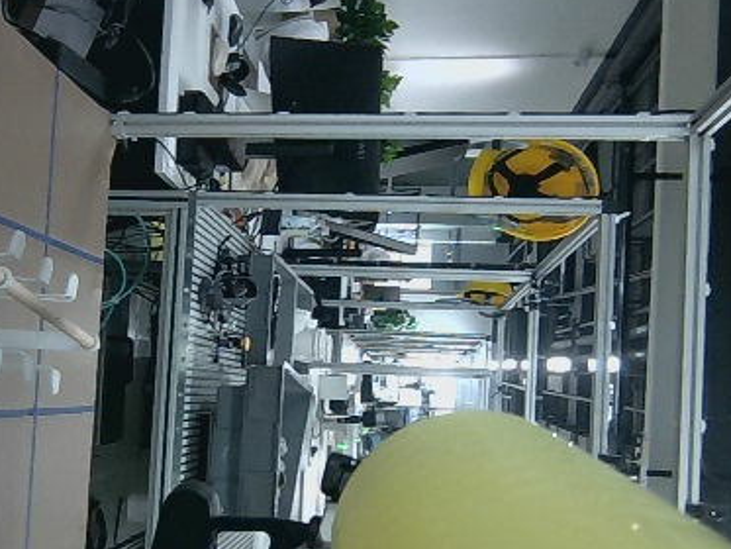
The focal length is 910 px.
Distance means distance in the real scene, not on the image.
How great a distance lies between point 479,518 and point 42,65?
3.924 feet

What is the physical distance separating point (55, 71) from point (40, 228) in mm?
222

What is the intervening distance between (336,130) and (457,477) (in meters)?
1.33

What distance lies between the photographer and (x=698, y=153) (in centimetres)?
149.2

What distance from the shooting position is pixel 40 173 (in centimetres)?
119.5

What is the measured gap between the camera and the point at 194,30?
228.6 centimetres

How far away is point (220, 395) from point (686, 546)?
2207mm

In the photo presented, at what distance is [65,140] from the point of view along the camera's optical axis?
4.203 feet

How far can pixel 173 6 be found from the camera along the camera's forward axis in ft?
6.79

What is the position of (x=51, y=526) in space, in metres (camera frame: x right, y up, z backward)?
(-0.451, -0.362, -1.252)

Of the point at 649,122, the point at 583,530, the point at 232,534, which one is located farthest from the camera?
the point at 649,122

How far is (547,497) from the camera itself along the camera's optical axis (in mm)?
137

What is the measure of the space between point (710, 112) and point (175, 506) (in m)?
1.25

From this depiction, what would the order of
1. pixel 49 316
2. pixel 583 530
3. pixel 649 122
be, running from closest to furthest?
1. pixel 583 530
2. pixel 49 316
3. pixel 649 122

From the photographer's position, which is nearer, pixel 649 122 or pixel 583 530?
pixel 583 530

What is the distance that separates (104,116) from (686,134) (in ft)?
2.99

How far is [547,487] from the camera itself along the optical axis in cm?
14.1

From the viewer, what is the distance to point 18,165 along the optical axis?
3.713 ft

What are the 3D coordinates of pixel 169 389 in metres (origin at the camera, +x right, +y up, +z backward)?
(-0.441, -0.257, -2.007)

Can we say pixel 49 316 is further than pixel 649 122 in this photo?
No

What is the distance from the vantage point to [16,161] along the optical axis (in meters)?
1.12

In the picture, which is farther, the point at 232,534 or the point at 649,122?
the point at 649,122

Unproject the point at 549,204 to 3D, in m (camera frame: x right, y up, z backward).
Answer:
(0.397, 0.149, -2.050)
